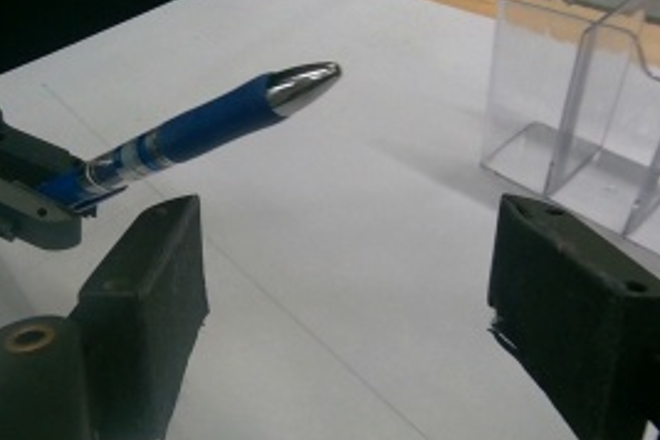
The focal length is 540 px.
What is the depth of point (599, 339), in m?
0.073
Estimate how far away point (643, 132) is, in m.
0.218
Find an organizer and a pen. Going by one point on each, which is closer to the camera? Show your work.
Organizer: pixel (656, 100), depth ≈ 20.7 cm
Pen: pixel (255, 105), depth ≈ 12.0 cm
Compare the depths: 12.0 < 20.7
Answer: pen
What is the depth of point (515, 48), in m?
0.245
